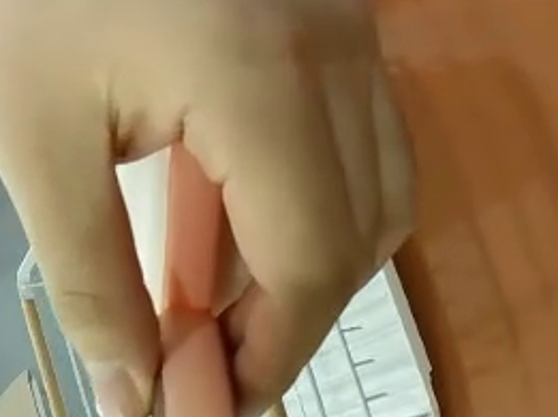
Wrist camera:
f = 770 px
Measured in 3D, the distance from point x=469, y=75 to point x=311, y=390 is 29 centimetres.
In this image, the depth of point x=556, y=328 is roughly 45 centimetres.
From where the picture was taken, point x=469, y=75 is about 49 centimetres away.
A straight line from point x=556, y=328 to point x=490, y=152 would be 12 centimetres long.
